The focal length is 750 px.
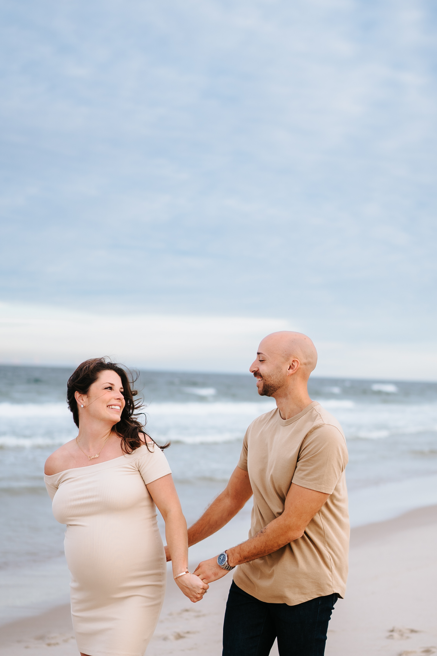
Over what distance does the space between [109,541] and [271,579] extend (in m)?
0.69

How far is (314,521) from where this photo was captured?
3067mm

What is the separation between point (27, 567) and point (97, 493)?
189 inches

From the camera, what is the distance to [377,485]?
1285 centimetres

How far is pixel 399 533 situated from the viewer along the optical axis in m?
8.85

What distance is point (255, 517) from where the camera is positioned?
10.7 feet

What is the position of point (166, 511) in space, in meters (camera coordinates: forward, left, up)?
(3.08, 0.22, -0.77)

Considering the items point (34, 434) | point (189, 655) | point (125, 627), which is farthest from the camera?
point (34, 434)

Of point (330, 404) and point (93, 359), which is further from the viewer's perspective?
point (330, 404)

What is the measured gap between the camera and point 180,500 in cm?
1093

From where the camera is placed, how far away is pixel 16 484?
11.8m

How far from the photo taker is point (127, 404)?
3314 mm

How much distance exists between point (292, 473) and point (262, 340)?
23.8 inches

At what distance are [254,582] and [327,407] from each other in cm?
3860

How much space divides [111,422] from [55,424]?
67.7ft

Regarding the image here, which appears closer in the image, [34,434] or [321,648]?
[321,648]

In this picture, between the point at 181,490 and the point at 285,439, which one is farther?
the point at 181,490

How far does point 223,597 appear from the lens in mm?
6460

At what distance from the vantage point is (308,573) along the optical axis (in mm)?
3002

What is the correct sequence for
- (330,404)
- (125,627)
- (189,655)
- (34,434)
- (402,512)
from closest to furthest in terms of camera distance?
(125,627) → (189,655) → (402,512) → (34,434) → (330,404)

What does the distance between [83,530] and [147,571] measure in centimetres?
32

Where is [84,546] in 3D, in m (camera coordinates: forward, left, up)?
(3.00, 0.55, -0.89)

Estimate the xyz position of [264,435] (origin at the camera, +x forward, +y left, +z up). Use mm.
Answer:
(3225, -202, -472)
